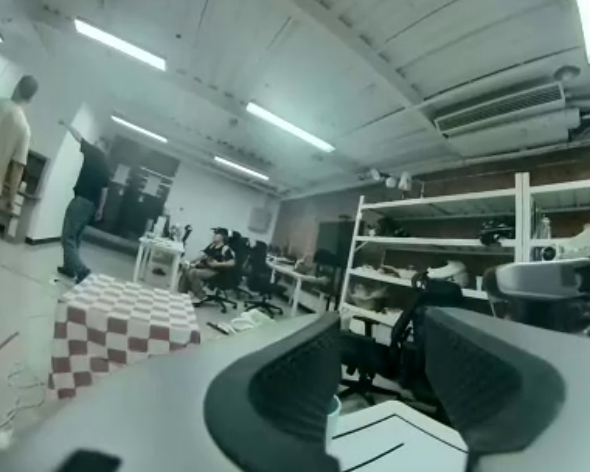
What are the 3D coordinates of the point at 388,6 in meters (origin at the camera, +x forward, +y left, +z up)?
(1.139, -0.550, 1.677)

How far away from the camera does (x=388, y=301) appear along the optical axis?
2.667 metres

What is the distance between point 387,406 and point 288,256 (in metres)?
5.156

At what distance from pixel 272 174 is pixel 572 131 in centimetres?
528.1

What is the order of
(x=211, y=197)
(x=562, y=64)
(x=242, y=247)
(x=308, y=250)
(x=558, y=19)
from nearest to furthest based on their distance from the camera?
1. (x=558, y=19)
2. (x=562, y=64)
3. (x=242, y=247)
4. (x=308, y=250)
5. (x=211, y=197)

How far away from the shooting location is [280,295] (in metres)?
5.116

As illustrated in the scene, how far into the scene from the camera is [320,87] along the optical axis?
237.5 cm

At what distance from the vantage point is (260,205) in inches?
233.38

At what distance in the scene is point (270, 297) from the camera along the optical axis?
14.268 feet

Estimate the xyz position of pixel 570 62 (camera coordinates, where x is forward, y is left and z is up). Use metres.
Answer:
(0.661, -2.031, 1.340)

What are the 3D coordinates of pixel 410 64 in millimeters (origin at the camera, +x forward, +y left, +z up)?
(1587, -948, 1560)

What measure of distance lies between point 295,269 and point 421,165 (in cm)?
298.7

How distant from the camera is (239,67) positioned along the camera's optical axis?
2.425 meters

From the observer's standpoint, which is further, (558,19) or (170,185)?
(170,185)

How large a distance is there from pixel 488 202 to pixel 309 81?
2.306 meters

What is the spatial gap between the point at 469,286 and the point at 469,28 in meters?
2.320

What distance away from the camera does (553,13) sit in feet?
1.543

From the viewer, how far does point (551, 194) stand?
3.535 ft

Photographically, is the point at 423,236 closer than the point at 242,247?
Yes

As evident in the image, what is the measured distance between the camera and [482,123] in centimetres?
159.4

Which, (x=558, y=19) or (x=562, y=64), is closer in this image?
(x=558, y=19)

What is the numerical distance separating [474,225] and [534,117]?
1.340 m

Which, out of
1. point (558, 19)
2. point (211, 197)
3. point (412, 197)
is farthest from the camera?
point (211, 197)
